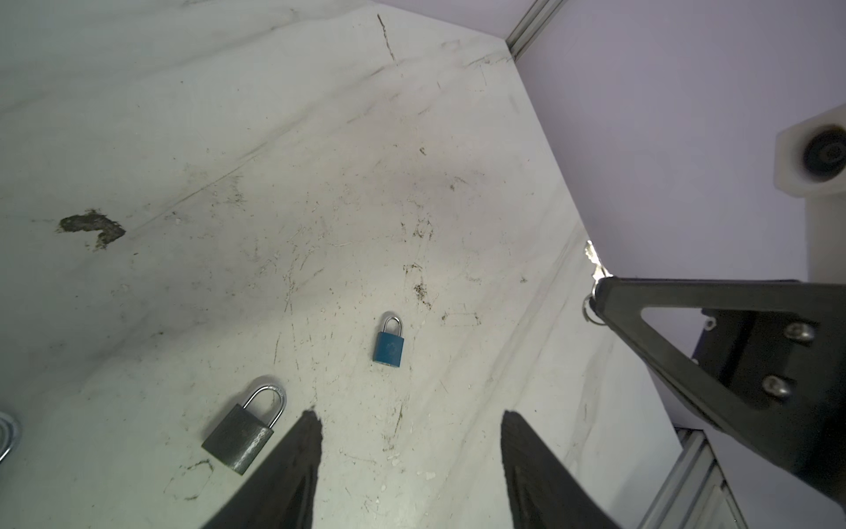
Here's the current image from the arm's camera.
Determine whether the gripper is lined up with the blue padlock at (x=388, y=344) to a tolerance of 4 centimeters. (Y/N) N
Robot, how far forward along the approach axis is the blue padlock at (x=388, y=344) from your fingertips? (in cm) Round it. around 14 centimeters
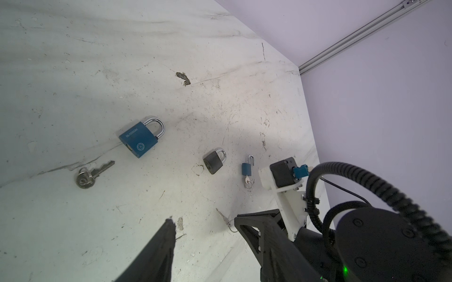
Robot, how far forward along the approach axis is the big blue padlock at (x=139, y=139) from your fingertips? (in cm) Round it. around 14 centimeters
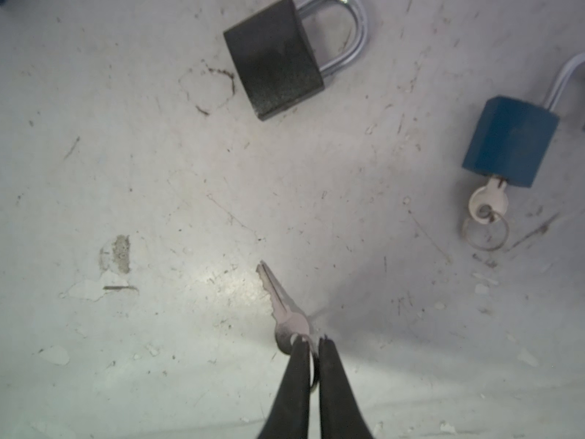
Robot, how far forward along the approach axis is the black padlock at (x=275, y=61) from your fingertips? (in cm) Round it. around 4 centimeters
